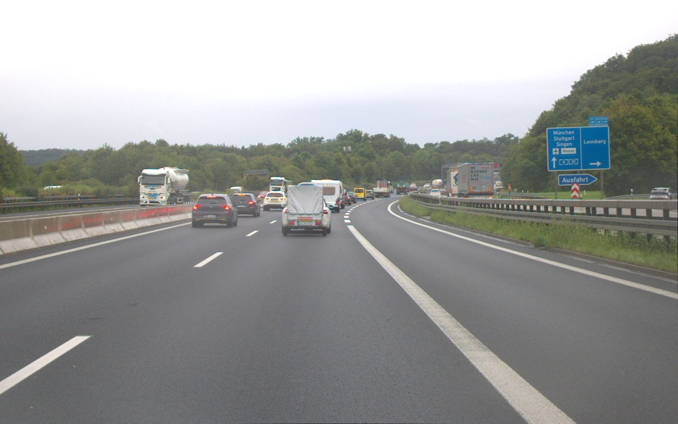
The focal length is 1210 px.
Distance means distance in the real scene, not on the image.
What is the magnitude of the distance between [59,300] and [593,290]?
8186 millimetres

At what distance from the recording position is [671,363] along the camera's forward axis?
11.1 m

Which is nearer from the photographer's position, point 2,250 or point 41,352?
point 41,352

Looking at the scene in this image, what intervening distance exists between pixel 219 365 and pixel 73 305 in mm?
5622

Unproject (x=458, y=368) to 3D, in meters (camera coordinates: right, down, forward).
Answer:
(1.04, 1.37, 10.35)

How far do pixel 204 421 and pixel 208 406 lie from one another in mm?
567

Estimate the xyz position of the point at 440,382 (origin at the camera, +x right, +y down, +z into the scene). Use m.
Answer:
(0.84, 1.40, 9.80)

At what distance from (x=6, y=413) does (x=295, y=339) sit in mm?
4544

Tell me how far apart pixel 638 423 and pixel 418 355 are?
3542mm

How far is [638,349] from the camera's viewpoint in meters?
11.9

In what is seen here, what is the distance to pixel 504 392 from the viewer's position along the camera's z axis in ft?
30.6

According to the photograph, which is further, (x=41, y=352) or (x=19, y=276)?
(x=19, y=276)

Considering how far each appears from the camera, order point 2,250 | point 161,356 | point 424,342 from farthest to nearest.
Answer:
point 2,250 → point 424,342 → point 161,356

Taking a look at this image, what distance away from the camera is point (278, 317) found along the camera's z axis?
15.0 meters

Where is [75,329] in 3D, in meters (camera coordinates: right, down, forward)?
(-2.94, 1.36, 13.61)

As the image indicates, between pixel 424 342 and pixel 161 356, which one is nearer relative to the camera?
pixel 161 356

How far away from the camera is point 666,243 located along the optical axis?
2557 cm

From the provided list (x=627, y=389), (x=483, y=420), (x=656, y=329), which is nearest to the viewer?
(x=483, y=420)

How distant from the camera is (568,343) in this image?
12.4m

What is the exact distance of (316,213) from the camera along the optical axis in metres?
41.7

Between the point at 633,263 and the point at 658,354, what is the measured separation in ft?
47.6

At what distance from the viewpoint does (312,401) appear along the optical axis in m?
8.86

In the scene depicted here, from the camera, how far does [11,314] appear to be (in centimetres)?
1506
